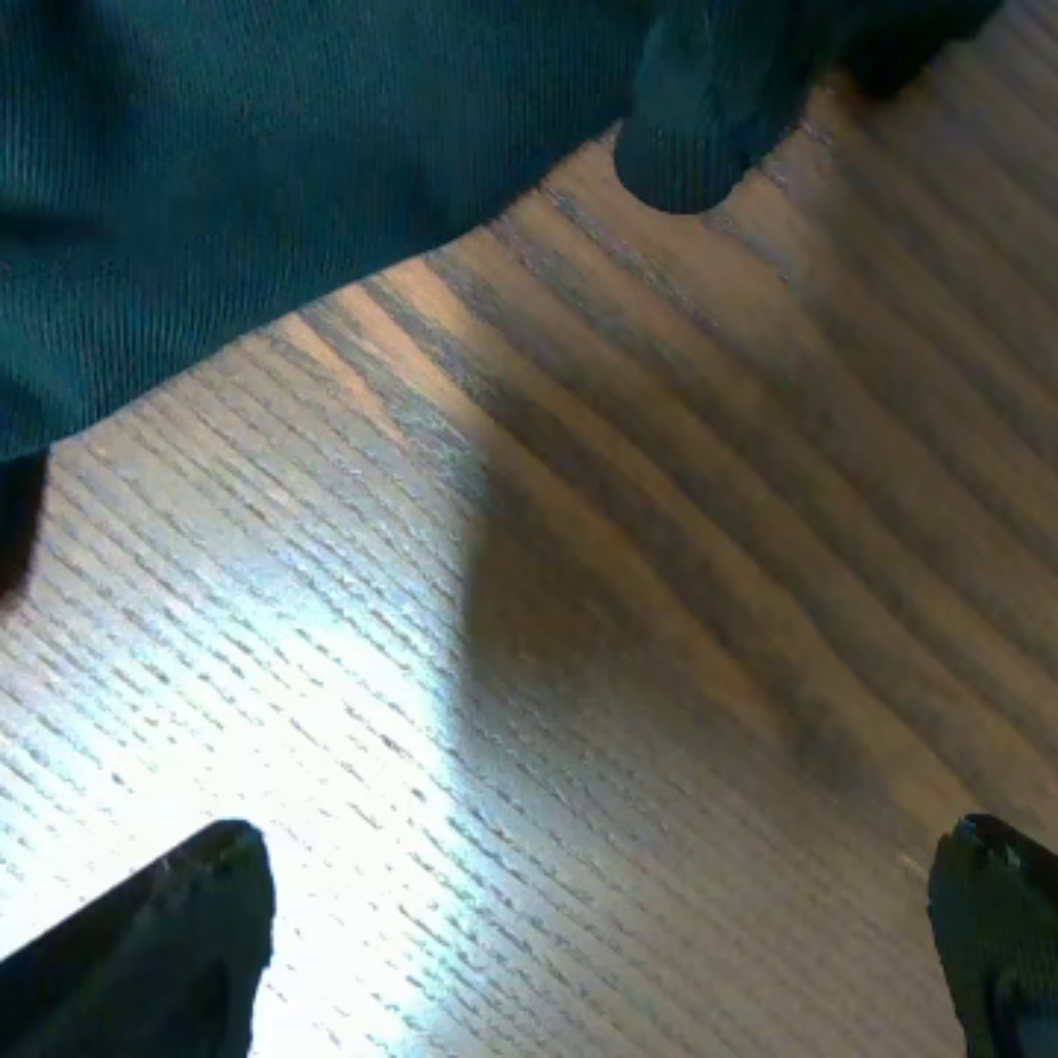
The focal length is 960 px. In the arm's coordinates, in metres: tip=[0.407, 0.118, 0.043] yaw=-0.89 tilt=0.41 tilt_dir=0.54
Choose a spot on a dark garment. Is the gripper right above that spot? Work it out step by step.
Dark garment: pixel (7, 195)
Going straight down, the gripper lands at: (580, 730)
Offset right in the image ≈ -0.073 m
Offset up in the image ≈ 0.075 m
Image right, in the arm's axes = (cos(yaw), sin(yaw)) = (cos(-0.89), sin(-0.89)) = (0.629, -0.777)
Image up, in the arm's axes = (-sin(yaw), cos(yaw)) = (0.777, 0.629)
Move = offset right * image right + offset up * image up = -0.073 * (0.629, -0.777) + 0.075 * (0.777, 0.629) = (0.012, 0.104) m
Target = tip + move = (0.407, 0.118) + (0.012, 0.104) = (0.419, 0.222) m
Distance to move = sqrt(0.012^2 + 0.104^2) = 0.105 m
Lined up (within 0.02 m)? 0.105 >= 0.02, so no
